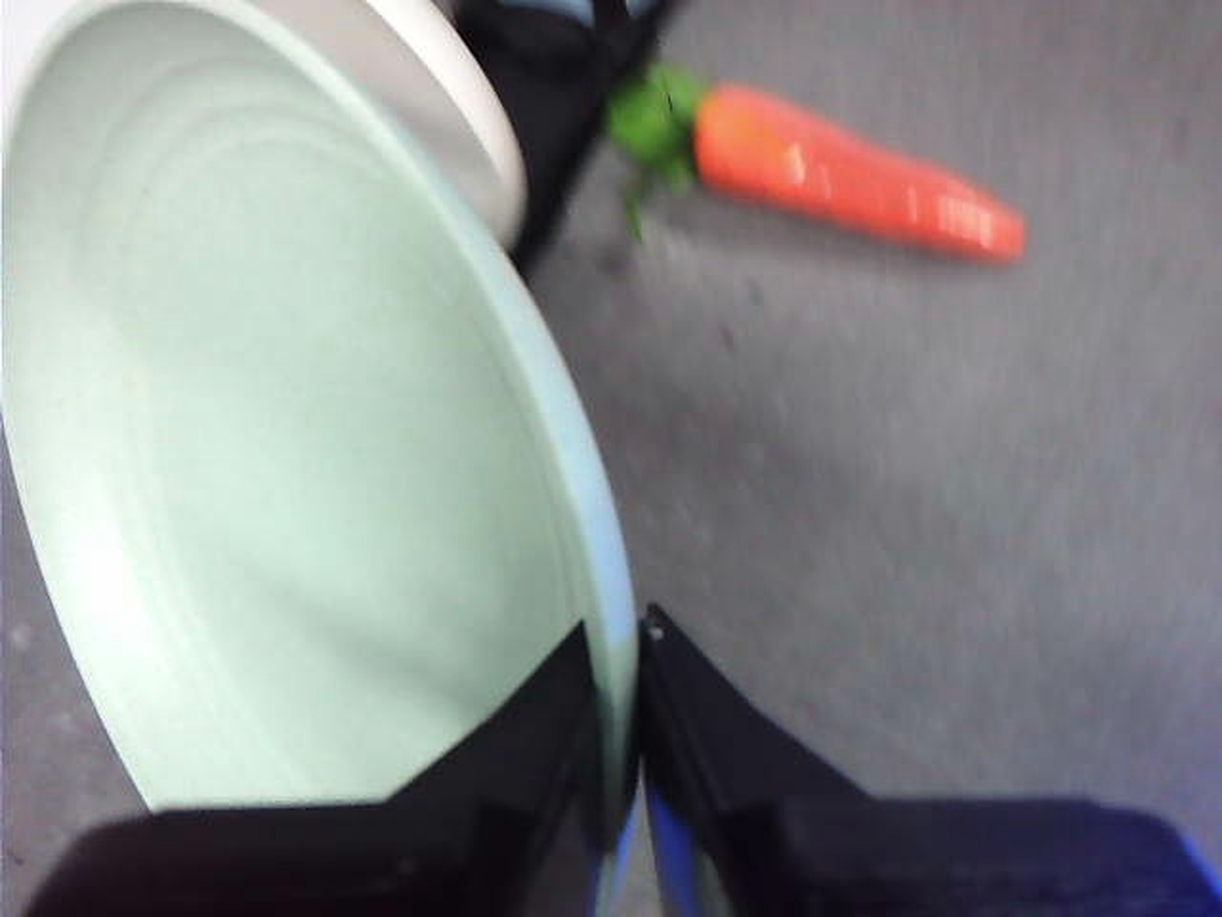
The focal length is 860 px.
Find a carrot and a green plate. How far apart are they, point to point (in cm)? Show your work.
Carrot: at (757, 148), depth ≈ 35.6 cm
Green plate: at (312, 482), depth ≈ 17.9 cm
Gap in the image plane ≈ 17.8 cm
Depth gap = 35.6 - 17.9 = 17.7 cm
Total distance = sqrt(gap in the image plane^2 + depth gap^2) = sqrt(17.8^2 + 17.7^2) = 25.1 cm
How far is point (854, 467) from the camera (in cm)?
34.2
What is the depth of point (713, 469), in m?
0.366
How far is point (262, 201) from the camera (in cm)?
15.7
